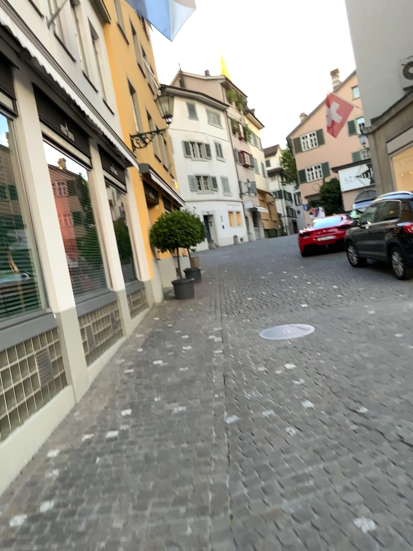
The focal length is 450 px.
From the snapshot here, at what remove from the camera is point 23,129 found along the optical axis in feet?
14.7

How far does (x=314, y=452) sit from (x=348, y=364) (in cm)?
167

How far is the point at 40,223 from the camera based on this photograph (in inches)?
179

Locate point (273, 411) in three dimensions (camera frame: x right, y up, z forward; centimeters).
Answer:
(53, -112, 359)

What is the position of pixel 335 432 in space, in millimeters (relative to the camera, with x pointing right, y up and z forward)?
(881, -1104, 3078)

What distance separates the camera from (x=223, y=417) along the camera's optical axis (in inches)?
142

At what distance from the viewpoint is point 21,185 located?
449cm

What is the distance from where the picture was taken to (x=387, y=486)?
2387 millimetres

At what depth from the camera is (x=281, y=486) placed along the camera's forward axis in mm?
2545

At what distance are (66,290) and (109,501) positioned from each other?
2407 mm

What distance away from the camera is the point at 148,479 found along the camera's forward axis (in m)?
2.85

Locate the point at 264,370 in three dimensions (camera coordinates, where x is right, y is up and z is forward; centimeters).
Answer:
(60, -102, 459)

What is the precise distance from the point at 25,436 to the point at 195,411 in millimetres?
1333

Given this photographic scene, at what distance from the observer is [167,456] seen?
123 inches

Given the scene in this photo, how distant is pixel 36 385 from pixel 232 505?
2.10m

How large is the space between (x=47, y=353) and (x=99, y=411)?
71cm

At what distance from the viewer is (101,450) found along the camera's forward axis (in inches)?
133
